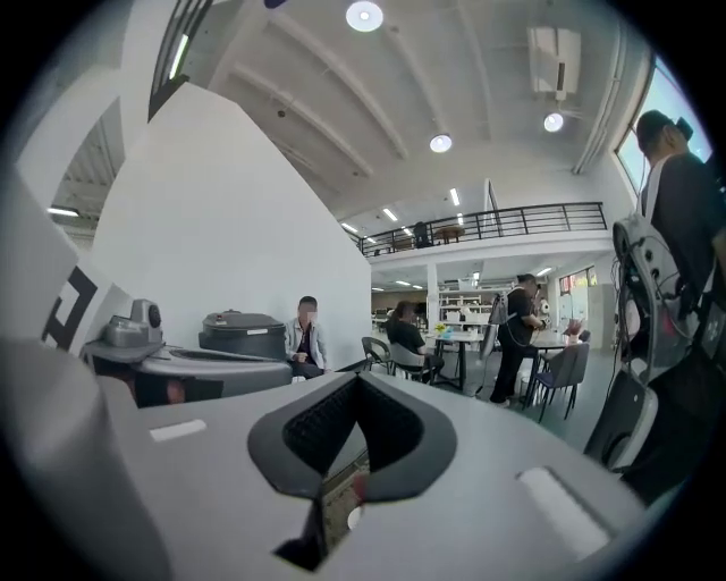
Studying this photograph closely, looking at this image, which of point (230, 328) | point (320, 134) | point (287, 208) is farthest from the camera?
point (320, 134)

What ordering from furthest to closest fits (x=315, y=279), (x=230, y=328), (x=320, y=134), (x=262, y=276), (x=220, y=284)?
1. (x=320, y=134)
2. (x=315, y=279)
3. (x=262, y=276)
4. (x=220, y=284)
5. (x=230, y=328)

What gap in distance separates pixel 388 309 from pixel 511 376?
258.21 inches

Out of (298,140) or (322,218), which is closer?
(322,218)

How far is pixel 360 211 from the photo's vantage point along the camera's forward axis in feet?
19.110

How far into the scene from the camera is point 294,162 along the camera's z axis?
4.377m

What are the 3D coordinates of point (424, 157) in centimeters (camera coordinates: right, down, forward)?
(189.4, -391.8, 415.7)

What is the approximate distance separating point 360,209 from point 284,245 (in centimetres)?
478.3

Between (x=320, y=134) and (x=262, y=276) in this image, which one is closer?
(x=262, y=276)

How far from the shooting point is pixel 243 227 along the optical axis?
52.97 inches

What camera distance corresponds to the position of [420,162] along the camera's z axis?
4295mm

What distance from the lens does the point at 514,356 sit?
4.244ft

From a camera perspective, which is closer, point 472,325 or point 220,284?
point 220,284

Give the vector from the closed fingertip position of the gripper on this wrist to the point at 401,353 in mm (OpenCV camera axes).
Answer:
(413, 606, 1544)

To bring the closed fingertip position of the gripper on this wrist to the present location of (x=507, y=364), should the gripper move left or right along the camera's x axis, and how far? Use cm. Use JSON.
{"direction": "right", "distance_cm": 151.8}

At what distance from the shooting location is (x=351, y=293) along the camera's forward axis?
271.1 centimetres

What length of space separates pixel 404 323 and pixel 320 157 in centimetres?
534.7

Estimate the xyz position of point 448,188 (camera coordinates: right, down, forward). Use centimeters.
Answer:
(254.4, -290.6, 422.6)

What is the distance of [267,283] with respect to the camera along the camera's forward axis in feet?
5.107

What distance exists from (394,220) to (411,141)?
11.002 feet

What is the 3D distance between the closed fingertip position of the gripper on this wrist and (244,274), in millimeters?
1646

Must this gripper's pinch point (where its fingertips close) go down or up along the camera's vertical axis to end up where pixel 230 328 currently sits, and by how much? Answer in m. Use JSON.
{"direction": "down", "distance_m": 0.161}

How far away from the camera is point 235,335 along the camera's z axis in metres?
0.787

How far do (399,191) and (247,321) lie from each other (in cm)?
556.3

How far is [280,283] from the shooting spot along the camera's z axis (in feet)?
5.522

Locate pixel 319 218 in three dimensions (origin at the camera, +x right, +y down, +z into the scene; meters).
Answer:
(-0.569, -0.961, 2.194)

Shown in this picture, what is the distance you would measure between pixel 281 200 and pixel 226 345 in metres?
1.622
